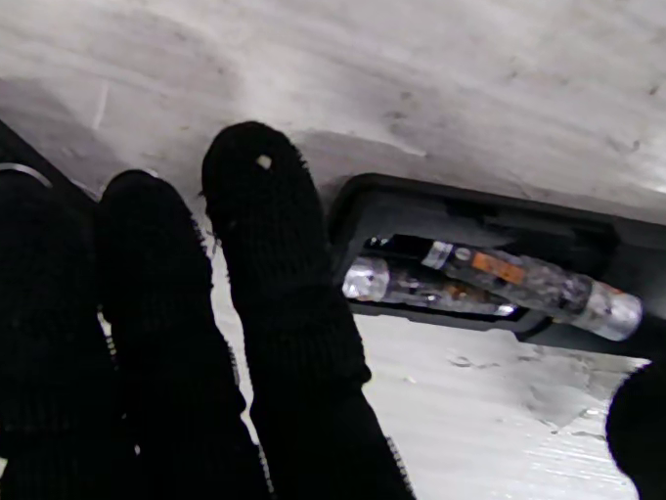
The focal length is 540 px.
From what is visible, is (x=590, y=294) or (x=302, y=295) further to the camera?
(x=590, y=294)

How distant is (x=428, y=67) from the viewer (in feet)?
0.317

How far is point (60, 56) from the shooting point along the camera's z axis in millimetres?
84

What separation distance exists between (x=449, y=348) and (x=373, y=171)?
0.255 feet

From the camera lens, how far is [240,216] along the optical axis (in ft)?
0.290

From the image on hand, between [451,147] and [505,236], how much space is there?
0.070 feet

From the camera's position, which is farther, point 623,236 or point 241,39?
point 623,236

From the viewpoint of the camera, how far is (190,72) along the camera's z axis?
0.296ft

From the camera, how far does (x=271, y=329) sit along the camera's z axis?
90 mm

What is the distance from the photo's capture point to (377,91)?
0.324 ft

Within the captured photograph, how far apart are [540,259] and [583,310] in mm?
13

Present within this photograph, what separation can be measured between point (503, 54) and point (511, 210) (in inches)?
1.28

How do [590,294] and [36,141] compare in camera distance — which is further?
[590,294]

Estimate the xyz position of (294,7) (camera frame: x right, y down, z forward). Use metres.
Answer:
(-0.006, -0.039, 0.085)

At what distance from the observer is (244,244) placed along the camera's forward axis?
3.48 inches

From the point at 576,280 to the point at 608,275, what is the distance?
0.010 meters

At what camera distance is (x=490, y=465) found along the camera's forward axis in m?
0.250

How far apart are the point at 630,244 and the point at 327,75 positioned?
2.90 inches

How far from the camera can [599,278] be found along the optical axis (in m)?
0.127

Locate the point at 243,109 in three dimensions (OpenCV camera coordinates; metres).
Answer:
(-0.017, -0.026, 0.097)

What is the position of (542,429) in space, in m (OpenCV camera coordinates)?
(0.076, 0.067, 0.223)
